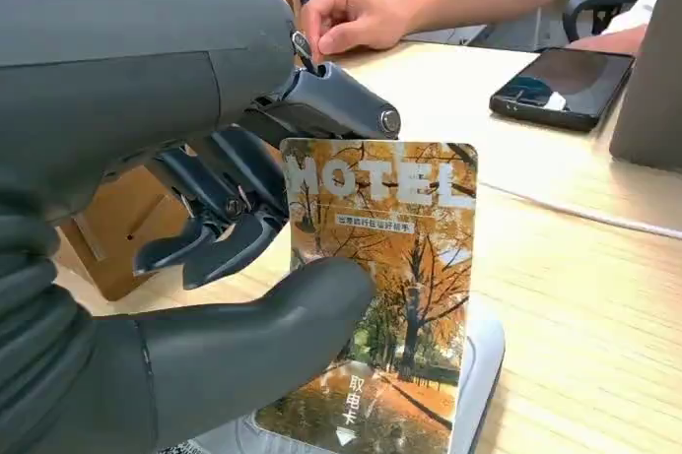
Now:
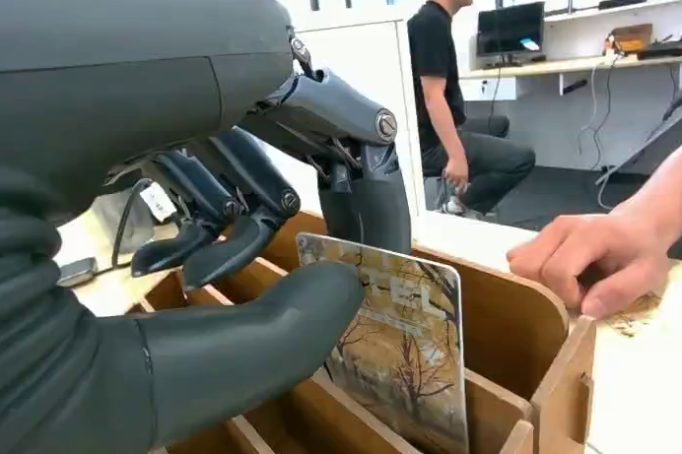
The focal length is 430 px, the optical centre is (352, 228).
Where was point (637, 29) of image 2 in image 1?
out of view
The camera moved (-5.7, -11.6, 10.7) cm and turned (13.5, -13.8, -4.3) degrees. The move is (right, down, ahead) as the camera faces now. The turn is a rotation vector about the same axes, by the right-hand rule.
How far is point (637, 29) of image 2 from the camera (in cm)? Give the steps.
Match in image 1: out of view, so can't triangulate
Depth: about 222.6 cm
